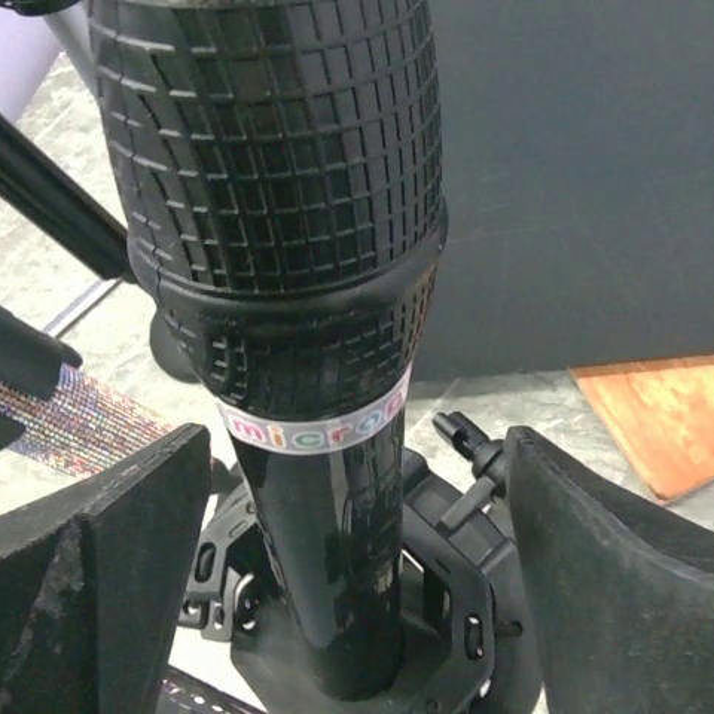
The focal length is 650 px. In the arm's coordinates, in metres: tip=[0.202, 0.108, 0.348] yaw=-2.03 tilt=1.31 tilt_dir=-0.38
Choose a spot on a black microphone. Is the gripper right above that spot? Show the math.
Black microphone: at (272, 179)
Spot straight below the gripper: (354, 435)
Offset right in the image: about 0.021 m (as if seen from straight overhead; perspective puts the point's pixel left of the landing spot)
Offset up in the image: about 0.003 m
Image right, in the arm's axes = (cos(yaw), sin(yaw)) = (cos(-2.03), sin(-2.03)) = (-0.443, -0.896)
Image up, in the arm's axes = (-sin(yaw), cos(yaw)) = (0.896, -0.443)
Move = offset right * image right + offset up * image up = 0.021 * (-0.443, -0.896) + 0.003 * (0.896, -0.443) = (-0.007, -0.020) m
New position = tip + move = (0.202, 0.108) + (-0.007, -0.020) = (0.195, 0.088) m
Distance to move = sqrt((-0.007)^2 + (-0.020)^2) = 0.021 m
Lined up (within 0.02 m)? 0.021 >= 0.02, so no
